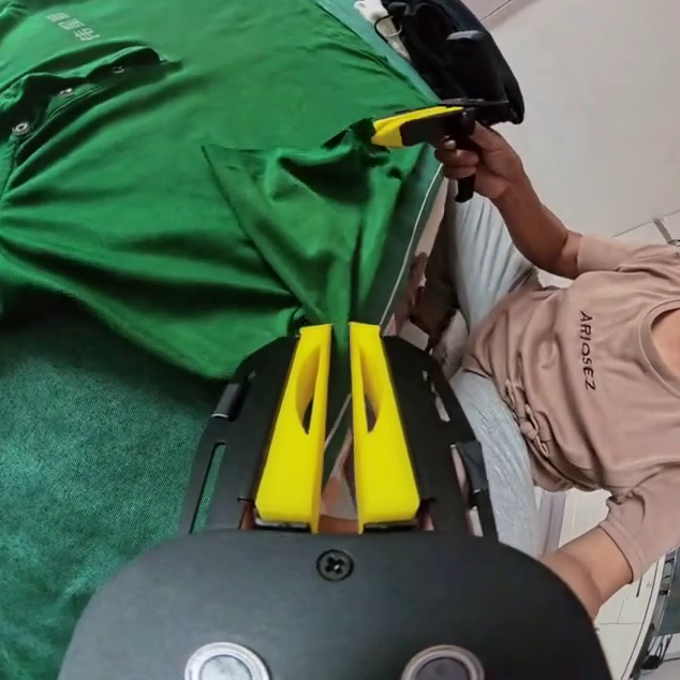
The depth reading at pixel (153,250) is 0.155m.
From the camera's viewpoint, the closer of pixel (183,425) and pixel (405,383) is pixel (405,383).
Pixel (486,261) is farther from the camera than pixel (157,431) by 0.482m.
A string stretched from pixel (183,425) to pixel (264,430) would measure 0.097m.
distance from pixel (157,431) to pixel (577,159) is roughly 3.439m
